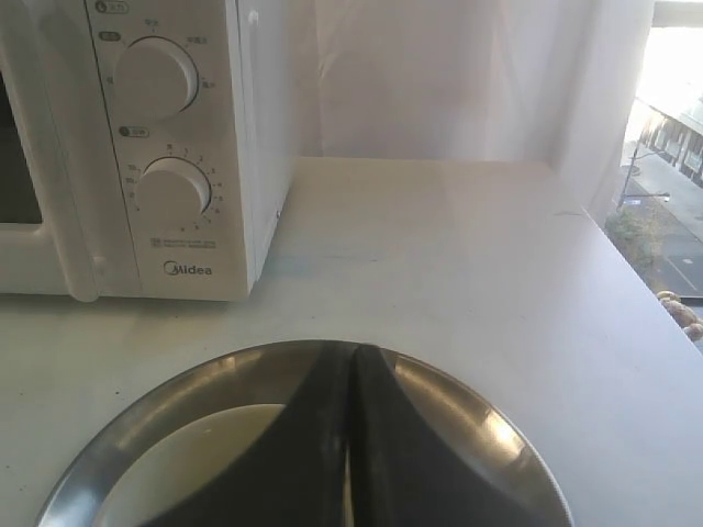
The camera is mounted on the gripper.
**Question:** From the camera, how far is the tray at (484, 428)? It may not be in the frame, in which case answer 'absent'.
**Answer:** About 33.1 cm from the camera.

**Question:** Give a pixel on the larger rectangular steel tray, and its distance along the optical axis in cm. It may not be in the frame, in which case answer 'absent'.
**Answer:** absent

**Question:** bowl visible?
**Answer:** yep

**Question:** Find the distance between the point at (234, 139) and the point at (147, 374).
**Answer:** approx 17.6 cm

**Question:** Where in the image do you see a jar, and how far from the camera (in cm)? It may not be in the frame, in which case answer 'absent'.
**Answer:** absent

